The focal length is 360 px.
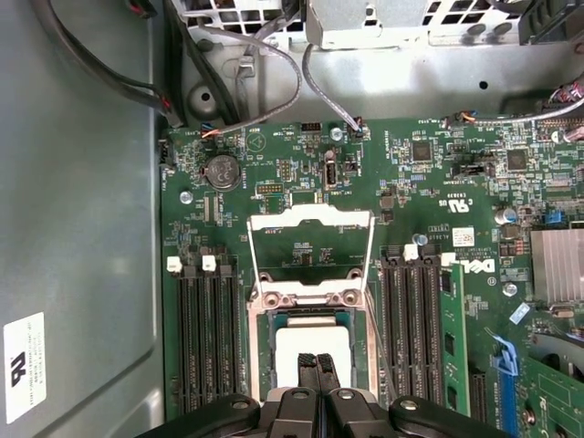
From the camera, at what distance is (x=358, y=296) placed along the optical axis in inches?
8.41

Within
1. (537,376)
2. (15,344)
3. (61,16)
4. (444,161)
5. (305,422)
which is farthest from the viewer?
(444,161)

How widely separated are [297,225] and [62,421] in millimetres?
145

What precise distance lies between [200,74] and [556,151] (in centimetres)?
23.3

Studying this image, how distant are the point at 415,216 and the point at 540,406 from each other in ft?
0.383

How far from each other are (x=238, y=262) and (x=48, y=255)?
11.0 cm

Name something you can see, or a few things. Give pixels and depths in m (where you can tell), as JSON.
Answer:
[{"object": "green motherboard", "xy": [438, 173], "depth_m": 0.222}, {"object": "cpu cover", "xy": [311, 218]}]

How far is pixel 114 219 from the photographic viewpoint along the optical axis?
17.4cm

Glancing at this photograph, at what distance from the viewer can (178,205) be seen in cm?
22.4

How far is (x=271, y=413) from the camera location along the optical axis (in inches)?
3.91

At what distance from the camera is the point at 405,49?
9.45 inches

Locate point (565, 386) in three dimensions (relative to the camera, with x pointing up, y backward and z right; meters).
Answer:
(-0.075, -0.165, 0.126)

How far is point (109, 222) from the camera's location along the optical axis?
0.170 m

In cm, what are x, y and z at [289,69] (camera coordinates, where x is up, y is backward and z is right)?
(10.4, -24.3, -0.1)

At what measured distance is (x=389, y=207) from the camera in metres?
0.220

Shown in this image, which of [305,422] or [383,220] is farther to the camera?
[383,220]

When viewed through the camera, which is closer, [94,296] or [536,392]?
[94,296]

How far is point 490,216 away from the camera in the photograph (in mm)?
219
